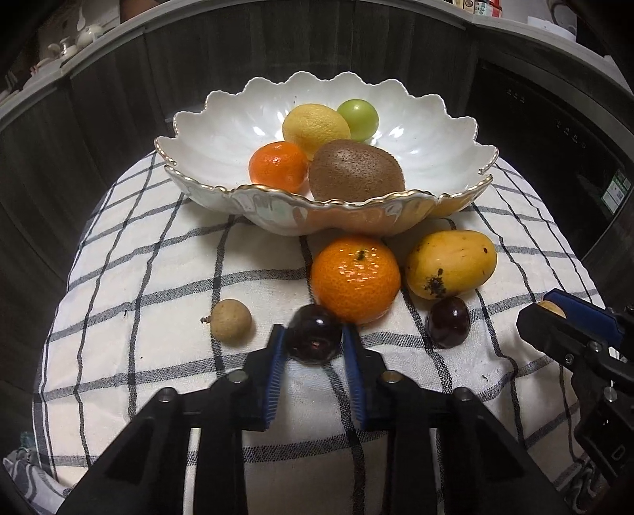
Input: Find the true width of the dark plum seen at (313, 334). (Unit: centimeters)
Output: about 2.6 cm
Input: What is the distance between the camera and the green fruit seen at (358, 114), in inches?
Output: about 8.2 in
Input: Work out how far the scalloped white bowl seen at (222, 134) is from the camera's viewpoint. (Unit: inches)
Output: about 8.6 in
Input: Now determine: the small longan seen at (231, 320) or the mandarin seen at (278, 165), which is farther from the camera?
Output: the mandarin
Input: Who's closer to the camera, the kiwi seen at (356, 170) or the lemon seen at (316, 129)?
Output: the kiwi
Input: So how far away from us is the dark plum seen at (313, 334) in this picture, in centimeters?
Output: about 10.9 cm
